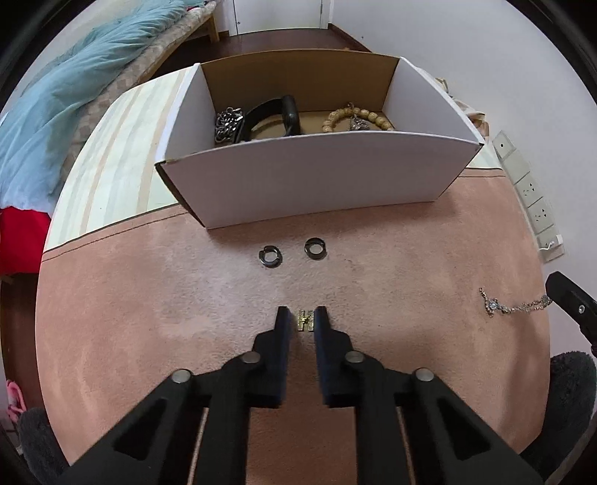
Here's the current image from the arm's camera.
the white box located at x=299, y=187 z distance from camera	12.1 cm
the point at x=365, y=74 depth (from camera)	15.4 cm
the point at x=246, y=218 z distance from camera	14.4 cm
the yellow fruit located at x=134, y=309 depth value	No yellow fruit in view
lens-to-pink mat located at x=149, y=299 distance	13.0 cm
